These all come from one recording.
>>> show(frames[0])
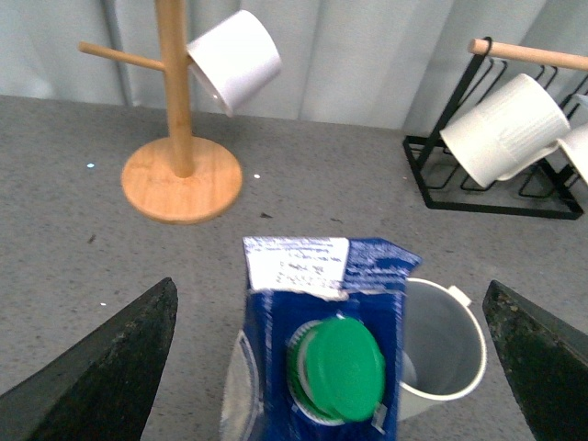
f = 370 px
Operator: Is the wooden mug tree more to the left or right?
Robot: left
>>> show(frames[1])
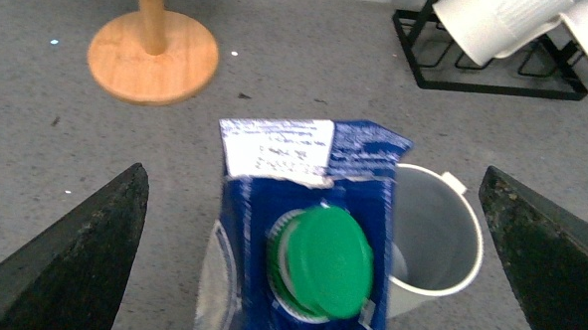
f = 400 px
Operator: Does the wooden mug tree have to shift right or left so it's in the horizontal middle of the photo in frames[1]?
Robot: right
